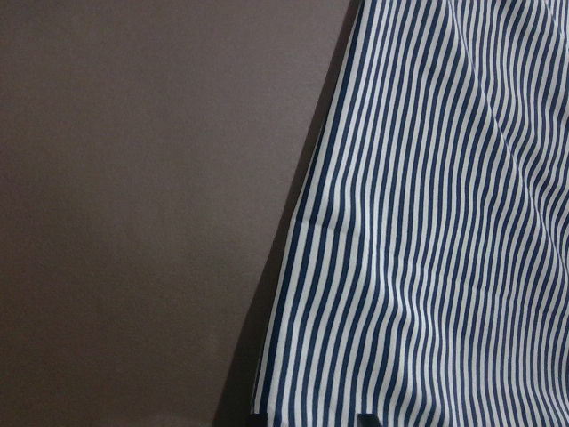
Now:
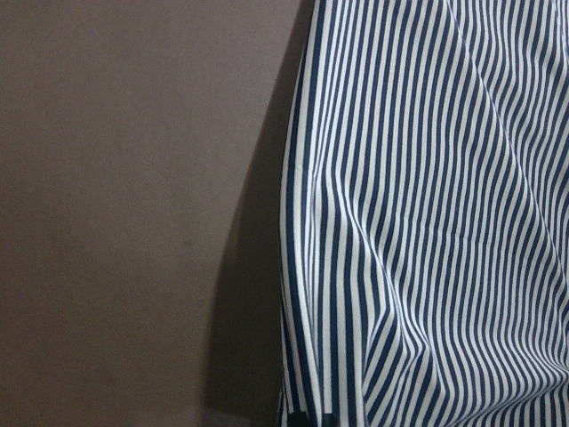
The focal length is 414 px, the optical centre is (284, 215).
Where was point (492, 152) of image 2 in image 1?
[511, 211]
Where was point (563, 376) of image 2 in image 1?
out of view
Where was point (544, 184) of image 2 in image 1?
[561, 240]
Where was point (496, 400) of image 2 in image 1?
out of view
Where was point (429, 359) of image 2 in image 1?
[450, 422]
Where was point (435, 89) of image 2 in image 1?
[456, 150]
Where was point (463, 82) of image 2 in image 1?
[484, 143]
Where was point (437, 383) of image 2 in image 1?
out of view
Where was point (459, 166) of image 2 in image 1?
[479, 225]
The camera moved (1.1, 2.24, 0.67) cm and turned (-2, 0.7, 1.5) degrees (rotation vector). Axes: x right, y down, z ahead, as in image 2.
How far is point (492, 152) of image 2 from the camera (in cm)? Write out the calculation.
Match in image 1: (511, 211)
Lens distortion: small
With the camera's turn undone = (511, 211) rotated by (2, -0.7, -1.5) degrees = (504, 191)
Disparity in y = 191 - 152 = 39 px
Pixels from centre = 191 - 215 = -24 px
Depth = (focal length × move down - pixels from centre × move ahead) / disparity = (414 × 2.24 - (-24) × 0.67) / 39 = (927.36 - (-16.08)) / 39 = 943.44 / 39 = 24.2 cm
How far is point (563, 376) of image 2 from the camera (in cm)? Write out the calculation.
Match in image 1: out of view, so can't triangulate
Depth by eye ≈ 24.6 cm
